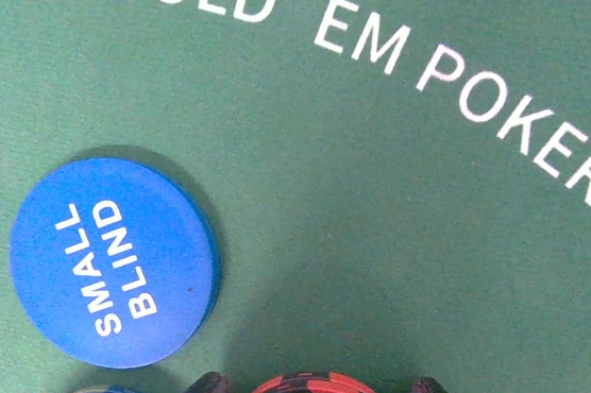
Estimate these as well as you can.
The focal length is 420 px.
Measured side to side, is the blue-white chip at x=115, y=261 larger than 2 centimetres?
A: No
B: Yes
B
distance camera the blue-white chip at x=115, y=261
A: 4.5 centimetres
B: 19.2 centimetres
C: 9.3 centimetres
C
